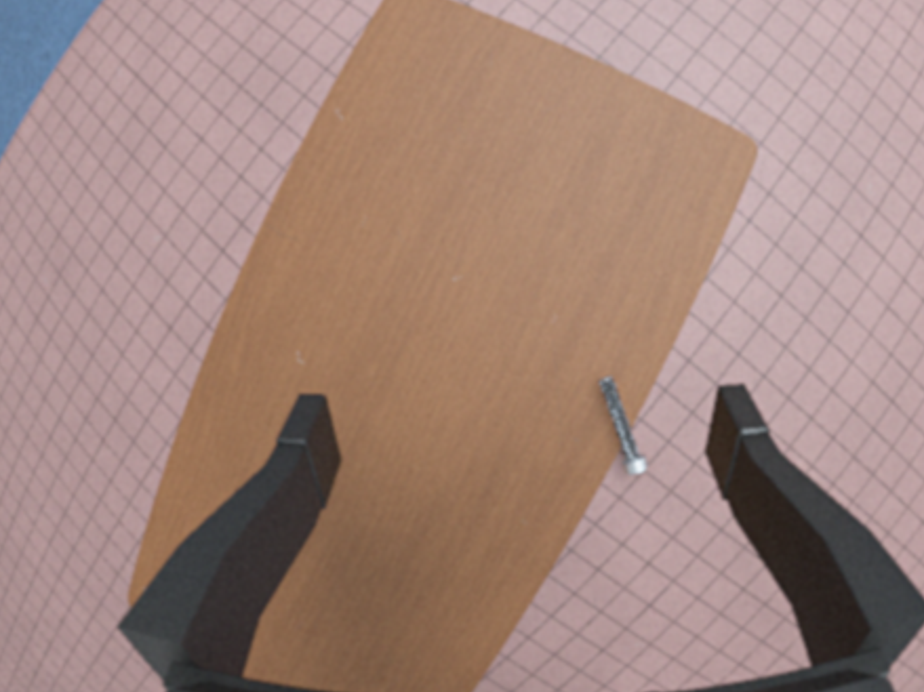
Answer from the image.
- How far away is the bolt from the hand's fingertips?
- 150 mm.
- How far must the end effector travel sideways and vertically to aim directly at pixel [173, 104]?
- 210 mm to the left / 60 mm up.
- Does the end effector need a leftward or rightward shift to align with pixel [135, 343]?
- Left.
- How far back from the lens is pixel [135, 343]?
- 307 mm.
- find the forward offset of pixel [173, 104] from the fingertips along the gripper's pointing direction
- 209 mm.
